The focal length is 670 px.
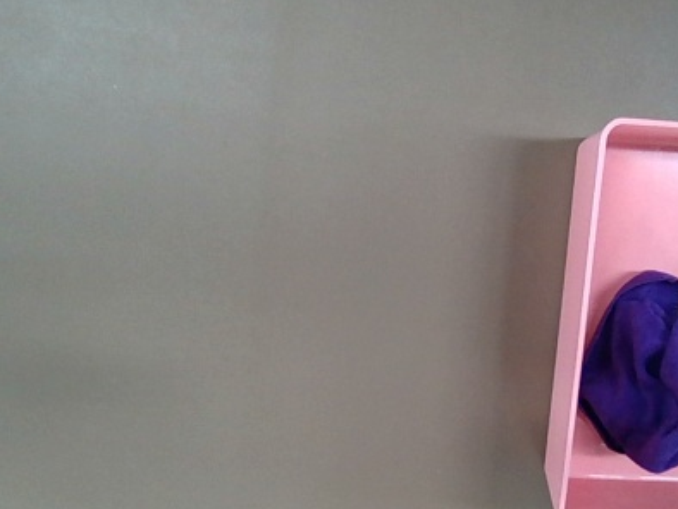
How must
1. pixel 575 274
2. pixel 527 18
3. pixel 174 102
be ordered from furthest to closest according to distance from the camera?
1. pixel 174 102
2. pixel 527 18
3. pixel 575 274

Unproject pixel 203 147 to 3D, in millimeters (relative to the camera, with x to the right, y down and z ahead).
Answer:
(-108, -86, 566)

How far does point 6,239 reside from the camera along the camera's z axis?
0.59m

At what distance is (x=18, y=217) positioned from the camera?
1.941 ft

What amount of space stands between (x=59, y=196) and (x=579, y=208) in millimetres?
424

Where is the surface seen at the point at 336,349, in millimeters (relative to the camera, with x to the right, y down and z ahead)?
(-2, 83, 578)

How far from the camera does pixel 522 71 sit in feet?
1.74

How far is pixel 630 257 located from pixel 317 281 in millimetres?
266

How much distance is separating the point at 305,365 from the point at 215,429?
0.10m

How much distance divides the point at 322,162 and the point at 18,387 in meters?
0.34

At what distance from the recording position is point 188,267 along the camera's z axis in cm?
58.2

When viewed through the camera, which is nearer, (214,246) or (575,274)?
(575,274)

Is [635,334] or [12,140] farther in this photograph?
[12,140]

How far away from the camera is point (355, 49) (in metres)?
0.54

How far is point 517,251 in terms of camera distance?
551 millimetres

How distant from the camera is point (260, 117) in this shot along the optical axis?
1.831 feet

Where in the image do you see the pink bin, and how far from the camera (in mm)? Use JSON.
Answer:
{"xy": [568, 334], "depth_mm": 506}

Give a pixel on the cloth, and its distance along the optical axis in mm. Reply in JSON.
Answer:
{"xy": [654, 370], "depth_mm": 507}

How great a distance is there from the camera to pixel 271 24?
548 mm
